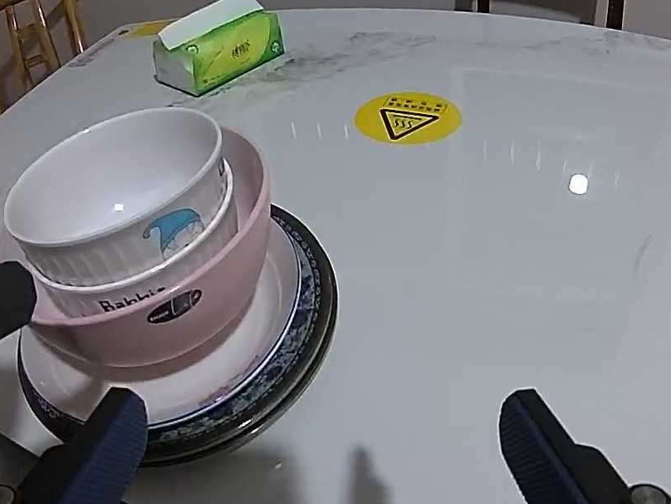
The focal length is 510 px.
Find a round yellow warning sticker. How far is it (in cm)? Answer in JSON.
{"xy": [405, 115], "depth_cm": 45.9}
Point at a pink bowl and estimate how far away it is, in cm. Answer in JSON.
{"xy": [156, 328], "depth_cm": 20.1}
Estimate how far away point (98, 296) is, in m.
0.198
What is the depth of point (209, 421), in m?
0.224
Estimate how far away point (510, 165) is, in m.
0.385
